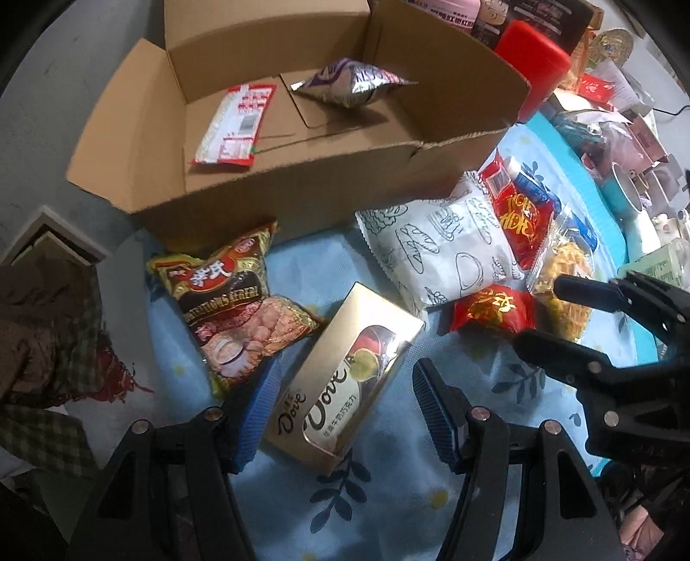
Tell me how far into the scene the silver pouch at 354,84 sits, measured from the camera.
1: 15.8 cm
2: 91.7 cm
3: 28.4 cm
4: 51.1 cm
Answer: 1
what is distance of the cardboard box at 302,190 to the camera
1: 2.6 cm
2: 1.2 cm
3: 5.7 cm
4: 12.2 cm
Answer: 4
Say the depth of the blue floral cloth at 388,440.
1: 14.6 cm
2: 23.0 cm
Answer: 1
Out of the flat red-and-white packet at 233,125 and the spot at pixel 384,350, which one is the farther away?
1: the spot at pixel 384,350
2: the flat red-and-white packet at 233,125
Answer: 2
Distance between the silver pouch at 354,84 and the flat red-and-white packet at 233,125 please
1: 5.1 cm
2: 24.0 cm
3: 11.1 cm
4: 51.8 cm
Answer: 3
Straight-line distance, the cardboard box at 302,190 to the blue floral cloth at 388,440?
1: 7.1 cm
2: 15.3 cm
3: 32.9 cm
Answer: 2
